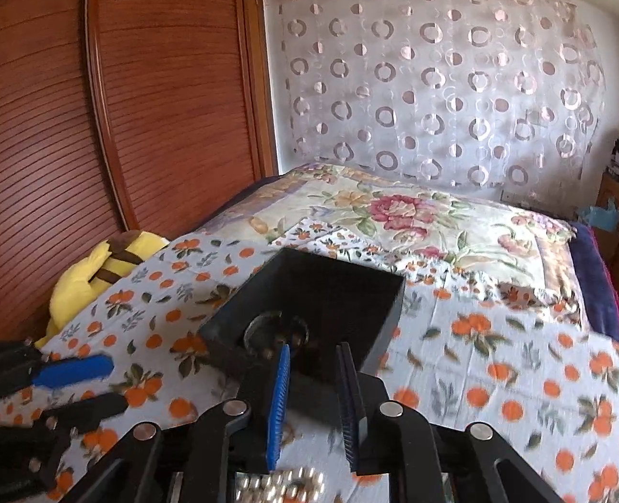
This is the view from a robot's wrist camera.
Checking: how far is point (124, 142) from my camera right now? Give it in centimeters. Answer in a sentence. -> Point (124, 142) sits 73.8 cm from the camera.
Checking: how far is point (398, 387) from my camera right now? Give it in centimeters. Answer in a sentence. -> Point (398, 387) sits 21.3 cm from the camera.
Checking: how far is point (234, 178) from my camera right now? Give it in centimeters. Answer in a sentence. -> Point (234, 178) sits 125.5 cm from the camera.
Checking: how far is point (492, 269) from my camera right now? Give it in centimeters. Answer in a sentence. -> Point (492, 269) sits 74.9 cm from the camera.
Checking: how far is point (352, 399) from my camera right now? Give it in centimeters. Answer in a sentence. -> Point (352, 399) sits 7.9 cm from the camera.
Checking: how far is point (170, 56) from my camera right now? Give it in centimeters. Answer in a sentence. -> Point (170, 56) sits 78.1 cm from the camera.
